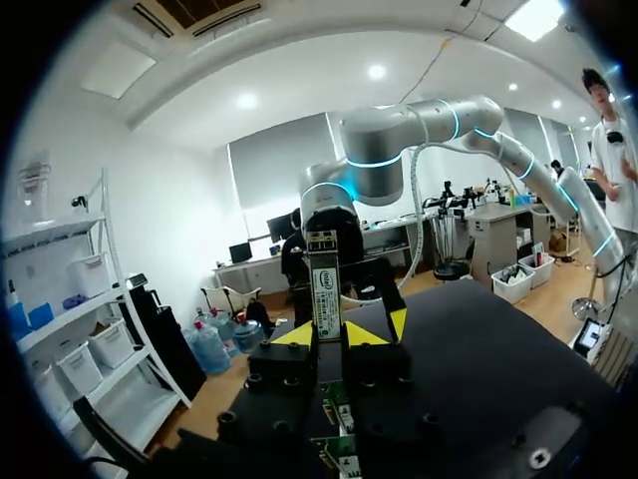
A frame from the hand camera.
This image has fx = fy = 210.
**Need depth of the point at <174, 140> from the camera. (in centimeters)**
194.1 centimeters

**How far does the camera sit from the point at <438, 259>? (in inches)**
98.5 inches

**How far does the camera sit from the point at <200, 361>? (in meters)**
1.360 meters

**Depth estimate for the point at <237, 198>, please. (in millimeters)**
2996 millimeters

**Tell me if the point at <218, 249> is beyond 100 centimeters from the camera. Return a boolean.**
true

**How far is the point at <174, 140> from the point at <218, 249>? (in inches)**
66.8 inches

